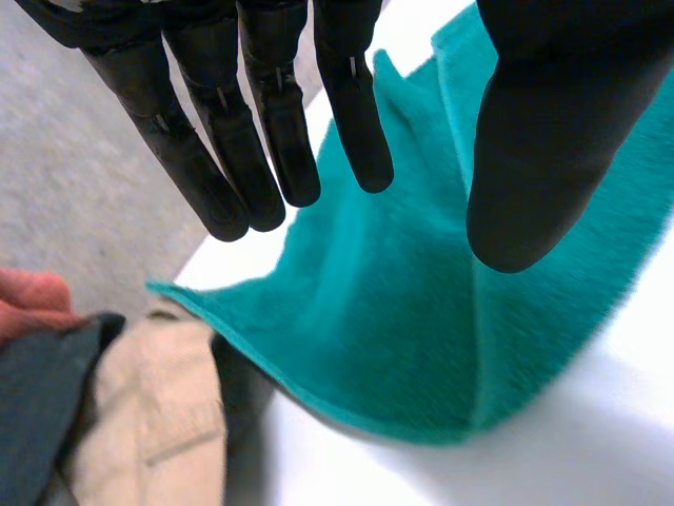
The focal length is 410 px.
Identify the one closer to the camera: the beige cloth at 159,422 or the spot at pixel 588,474.
A) the spot at pixel 588,474
B) the beige cloth at 159,422

A) the spot at pixel 588,474

Which is farther out, the spot at pixel 216,471 or the spot at pixel 611,426?
A) the spot at pixel 611,426
B) the spot at pixel 216,471

B) the spot at pixel 216,471

Looking at this photo, is the spot at pixel 581,292 or the spot at pixel 595,455 farther from where the picture was taken?
A) the spot at pixel 581,292
B) the spot at pixel 595,455

A) the spot at pixel 581,292

